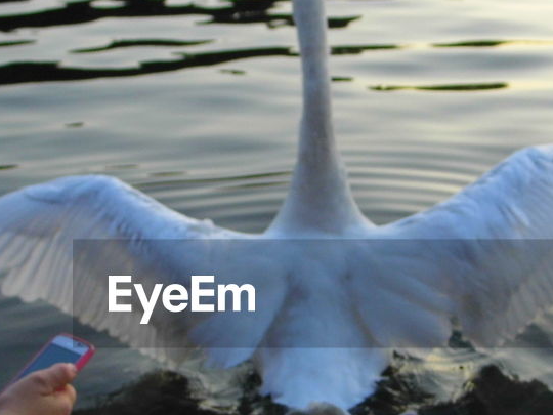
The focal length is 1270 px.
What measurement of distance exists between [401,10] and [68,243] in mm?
6278

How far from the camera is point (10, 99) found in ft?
30.5

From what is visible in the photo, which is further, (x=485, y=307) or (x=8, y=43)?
(x=8, y=43)

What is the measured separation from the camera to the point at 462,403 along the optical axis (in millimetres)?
5413

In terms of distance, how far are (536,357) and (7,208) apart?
2.51 metres

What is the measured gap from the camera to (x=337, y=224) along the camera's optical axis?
5.42m

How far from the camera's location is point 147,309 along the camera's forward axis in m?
5.57

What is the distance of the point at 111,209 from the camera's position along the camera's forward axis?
5484mm

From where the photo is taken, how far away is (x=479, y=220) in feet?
17.1

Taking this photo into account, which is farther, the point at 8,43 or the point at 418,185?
the point at 8,43

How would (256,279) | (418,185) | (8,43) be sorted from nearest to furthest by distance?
(256,279), (418,185), (8,43)

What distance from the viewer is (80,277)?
573 cm

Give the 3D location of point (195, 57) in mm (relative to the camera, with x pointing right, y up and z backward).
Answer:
(-646, 1181, -10139)

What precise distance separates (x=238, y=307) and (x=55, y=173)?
298 centimetres

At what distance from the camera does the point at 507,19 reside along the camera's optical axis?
10838 mm

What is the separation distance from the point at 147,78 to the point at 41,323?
3.83 meters

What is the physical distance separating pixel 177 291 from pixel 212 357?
12.3 inches

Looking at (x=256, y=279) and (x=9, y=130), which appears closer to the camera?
(x=256, y=279)

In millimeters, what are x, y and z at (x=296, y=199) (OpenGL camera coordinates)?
(86, 34, -5484)

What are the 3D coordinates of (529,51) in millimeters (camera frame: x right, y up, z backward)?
(1981, 1212, -10015)

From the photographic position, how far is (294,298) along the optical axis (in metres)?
5.16

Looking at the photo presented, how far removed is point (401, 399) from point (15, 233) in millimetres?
1910

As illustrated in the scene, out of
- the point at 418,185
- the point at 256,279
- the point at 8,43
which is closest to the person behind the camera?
the point at 256,279
